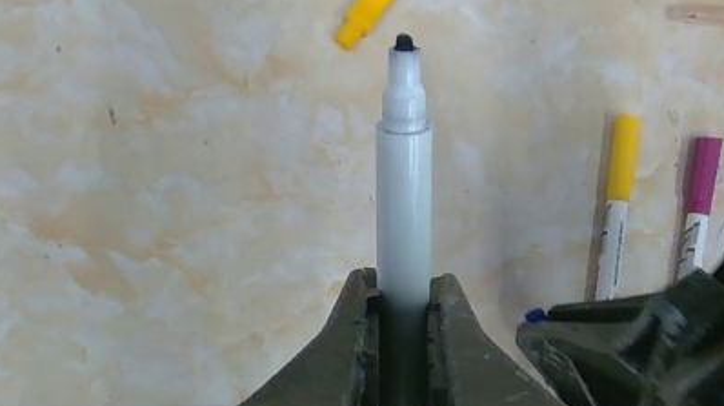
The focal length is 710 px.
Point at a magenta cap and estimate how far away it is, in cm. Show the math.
Location: (706, 146)
Opposite edges: (697, 211), (708, 137)
Span in pixels = √((708 - 697)² + (211 - 137)²) = 75 px
Real span ≈ 3.7 cm
Distance from the camera = focal length · real span / span in pixels = 710 · 3.7 / 75 = 35.0 cm
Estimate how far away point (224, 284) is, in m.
0.296
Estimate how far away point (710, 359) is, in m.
0.194
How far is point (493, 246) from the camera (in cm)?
32.8
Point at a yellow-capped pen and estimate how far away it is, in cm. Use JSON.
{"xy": [624, 137], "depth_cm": 34.0}
